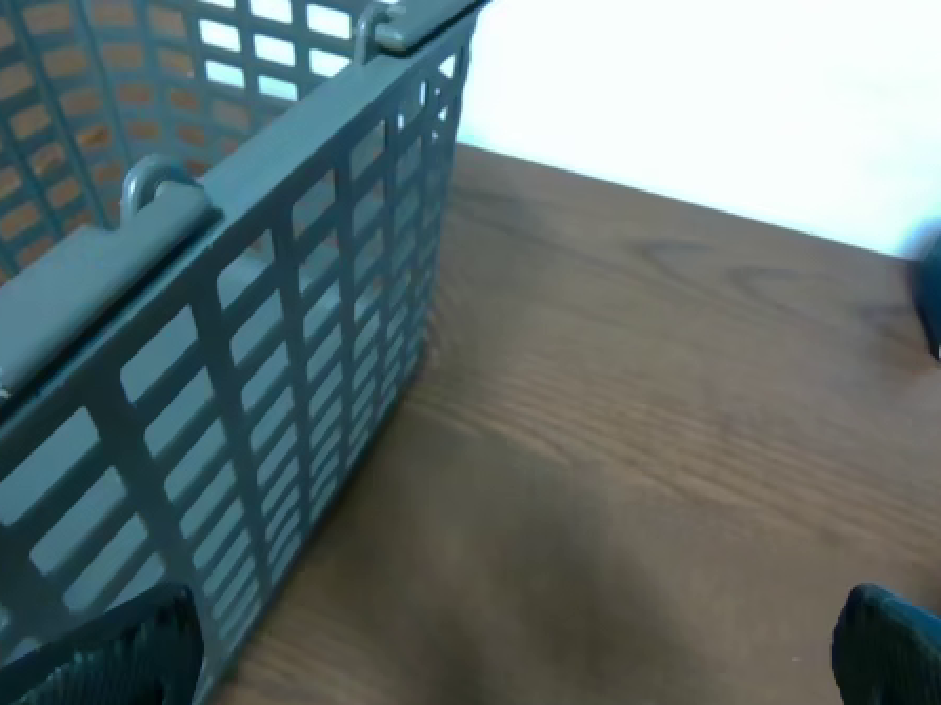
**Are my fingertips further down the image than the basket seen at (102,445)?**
yes

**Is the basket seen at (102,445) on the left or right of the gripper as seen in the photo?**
left

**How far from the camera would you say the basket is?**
15.1 centimeters

